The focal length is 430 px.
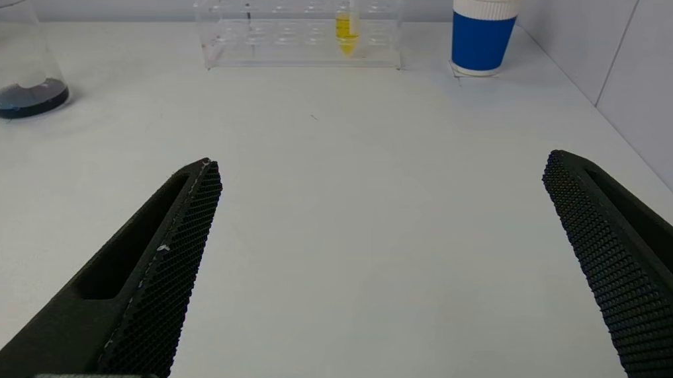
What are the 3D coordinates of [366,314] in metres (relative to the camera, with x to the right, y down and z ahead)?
(0.018, 0.073, 0.252)

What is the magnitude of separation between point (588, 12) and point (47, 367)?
0.54m

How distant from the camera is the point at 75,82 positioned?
1.635 feet

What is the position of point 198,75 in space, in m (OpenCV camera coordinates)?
(-0.162, -0.134, 0.510)

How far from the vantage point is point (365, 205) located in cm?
32.6

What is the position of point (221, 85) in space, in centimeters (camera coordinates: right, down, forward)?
(-12.9, -11.6, 48.7)

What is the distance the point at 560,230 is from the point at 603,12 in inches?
10.39

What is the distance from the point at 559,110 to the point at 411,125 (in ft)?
0.52

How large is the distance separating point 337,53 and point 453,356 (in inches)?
15.49

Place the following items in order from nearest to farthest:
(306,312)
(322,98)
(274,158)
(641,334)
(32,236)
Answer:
1. (641,334)
2. (306,312)
3. (32,236)
4. (274,158)
5. (322,98)

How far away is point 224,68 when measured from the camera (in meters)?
0.53

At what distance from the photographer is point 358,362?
0.749ft

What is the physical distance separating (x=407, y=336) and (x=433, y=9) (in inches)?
22.15

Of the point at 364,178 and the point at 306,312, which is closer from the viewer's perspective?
the point at 306,312

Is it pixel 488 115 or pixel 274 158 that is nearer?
pixel 274 158

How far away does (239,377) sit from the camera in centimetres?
22.4

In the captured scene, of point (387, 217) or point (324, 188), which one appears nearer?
point (387, 217)

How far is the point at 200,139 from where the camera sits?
402mm

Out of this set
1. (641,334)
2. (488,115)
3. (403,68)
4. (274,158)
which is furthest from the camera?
(403,68)

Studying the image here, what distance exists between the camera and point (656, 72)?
13.71 inches

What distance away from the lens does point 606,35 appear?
419mm

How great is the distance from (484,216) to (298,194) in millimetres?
142

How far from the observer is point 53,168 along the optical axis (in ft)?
1.21
